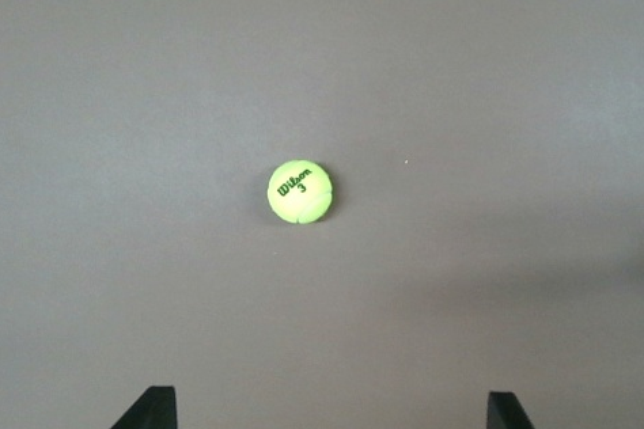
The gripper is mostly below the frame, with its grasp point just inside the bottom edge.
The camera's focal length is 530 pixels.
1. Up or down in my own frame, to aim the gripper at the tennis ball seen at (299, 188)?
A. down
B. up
B
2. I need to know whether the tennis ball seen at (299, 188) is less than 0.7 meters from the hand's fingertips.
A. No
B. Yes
B
